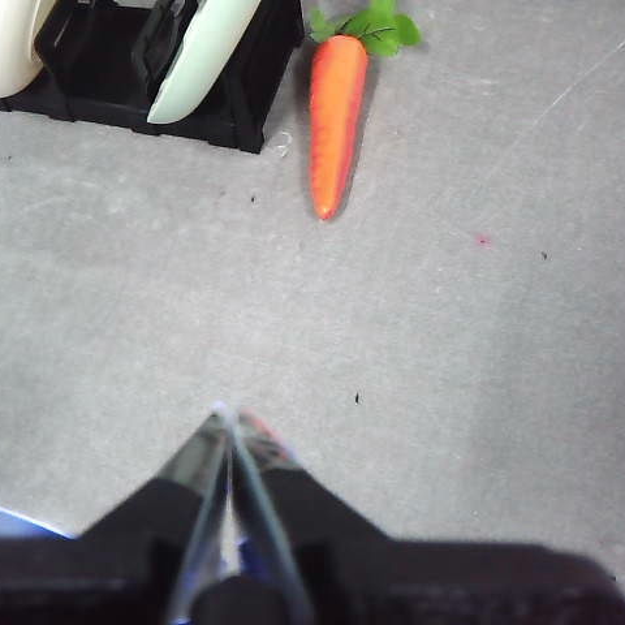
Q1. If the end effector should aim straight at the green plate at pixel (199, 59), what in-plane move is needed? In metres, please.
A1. left: 0.017 m, up: 0.085 m

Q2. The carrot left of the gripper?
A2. no

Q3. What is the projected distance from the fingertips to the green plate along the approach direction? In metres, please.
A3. 0.260 m

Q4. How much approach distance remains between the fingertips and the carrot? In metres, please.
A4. 0.311 m

